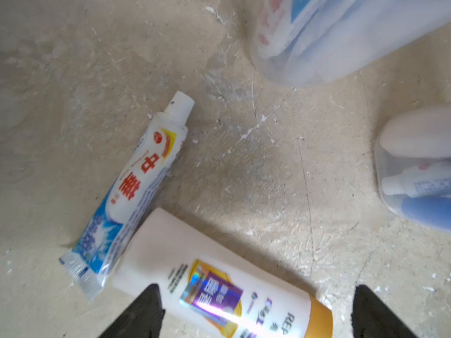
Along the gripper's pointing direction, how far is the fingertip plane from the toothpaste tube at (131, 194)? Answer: 3.9cm
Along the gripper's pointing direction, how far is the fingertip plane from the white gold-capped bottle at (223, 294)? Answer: 2.2cm
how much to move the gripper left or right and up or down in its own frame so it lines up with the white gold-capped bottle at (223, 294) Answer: left 1.7cm, then down 2.6cm
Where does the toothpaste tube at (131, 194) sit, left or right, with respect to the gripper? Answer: left
